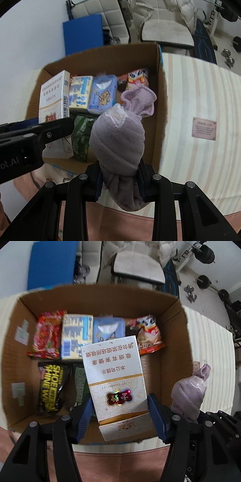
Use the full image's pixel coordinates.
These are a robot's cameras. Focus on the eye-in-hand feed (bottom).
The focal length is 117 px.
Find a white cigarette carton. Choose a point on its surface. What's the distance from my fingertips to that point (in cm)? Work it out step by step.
Where the fingertips would meet: at (119, 394), depth ≈ 13.1 cm
White cigarette carton: at (114, 373), depth ≈ 10.4 cm
Forward = object depth − fingertip depth = 10.4 − 13.1 = -2.7 cm
Right of the fingertips ≈ -0.4 cm
Down from the fingertips ≈ -2.6 cm
Total distance = √(forward² + right² + down²) = √((-2.7)² + (-0.4)² + (-2.6)²) = 3.8 cm
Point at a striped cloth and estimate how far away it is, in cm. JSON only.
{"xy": [212, 341], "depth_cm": 34.4}
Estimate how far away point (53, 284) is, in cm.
45.6
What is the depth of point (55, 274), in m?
0.43
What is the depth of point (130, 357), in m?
0.10
